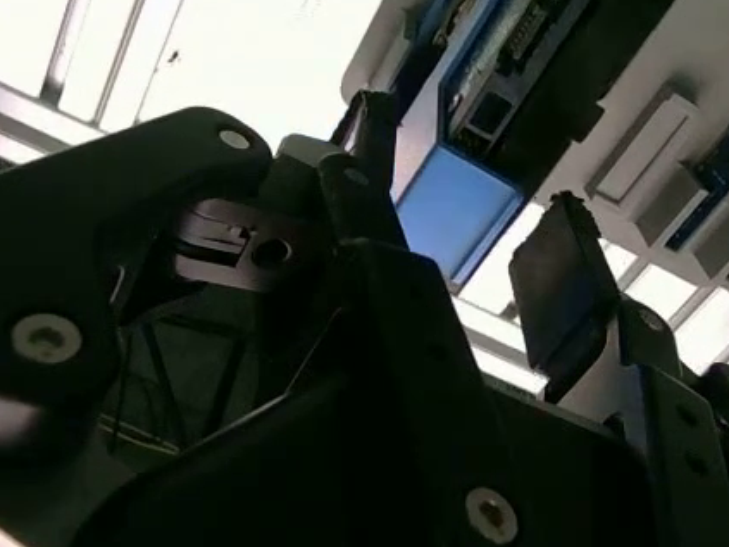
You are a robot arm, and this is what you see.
Query: From where this photo was taken, how far away is the spot at column 585, row 323?
Result: I'd estimate 0.122 metres.
Query: Camera distance of the spot at column 411, row 314?
Result: 0.084 metres from the camera.
Query: Which sits closer to the camera, the spot at column 660, row 97 or the spot at column 688, row 480, in this frame?
Result: The closer one is the spot at column 688, row 480.
